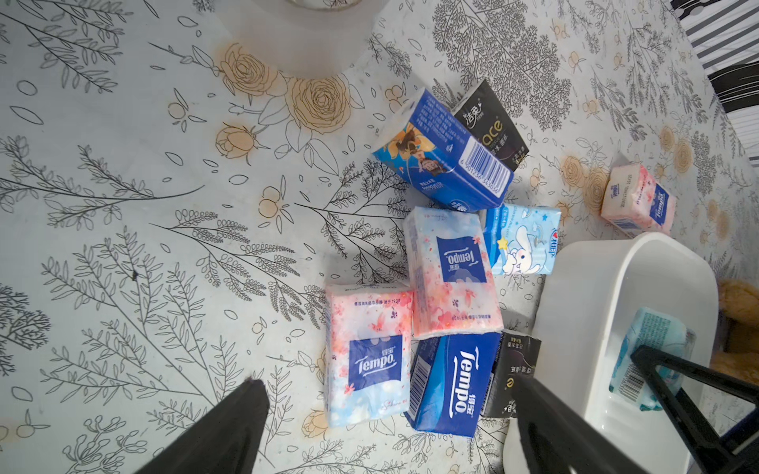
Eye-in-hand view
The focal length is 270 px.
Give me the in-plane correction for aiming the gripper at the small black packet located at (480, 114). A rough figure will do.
Right 7 cm / up 8 cm.
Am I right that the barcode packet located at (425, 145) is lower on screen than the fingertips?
No.
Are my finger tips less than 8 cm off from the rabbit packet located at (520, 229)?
No.
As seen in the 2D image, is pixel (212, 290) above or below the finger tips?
Above.
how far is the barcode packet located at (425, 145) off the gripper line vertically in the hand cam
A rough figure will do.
Up 7 cm.
